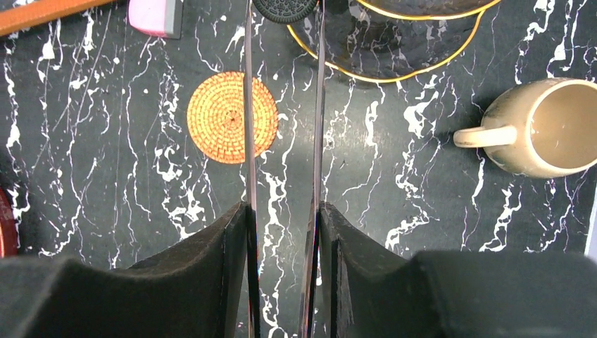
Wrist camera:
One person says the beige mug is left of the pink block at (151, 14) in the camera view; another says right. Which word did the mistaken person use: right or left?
Left.
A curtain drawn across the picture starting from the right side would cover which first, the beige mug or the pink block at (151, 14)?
The beige mug.
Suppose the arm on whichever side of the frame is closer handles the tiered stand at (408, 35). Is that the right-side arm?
Yes.
